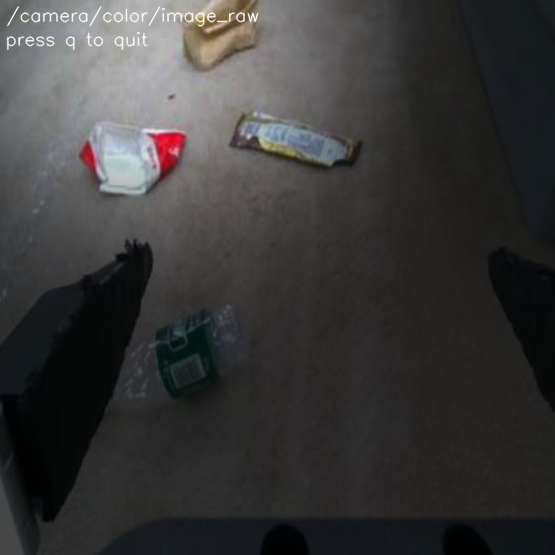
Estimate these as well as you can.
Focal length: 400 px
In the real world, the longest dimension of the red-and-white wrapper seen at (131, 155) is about 145 mm.
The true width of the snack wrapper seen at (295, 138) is 61 mm.
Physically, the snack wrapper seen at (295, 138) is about 208 mm in length.
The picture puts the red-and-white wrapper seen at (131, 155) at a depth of 617 mm.
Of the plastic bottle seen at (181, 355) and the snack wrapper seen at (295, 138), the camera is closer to the plastic bottle.
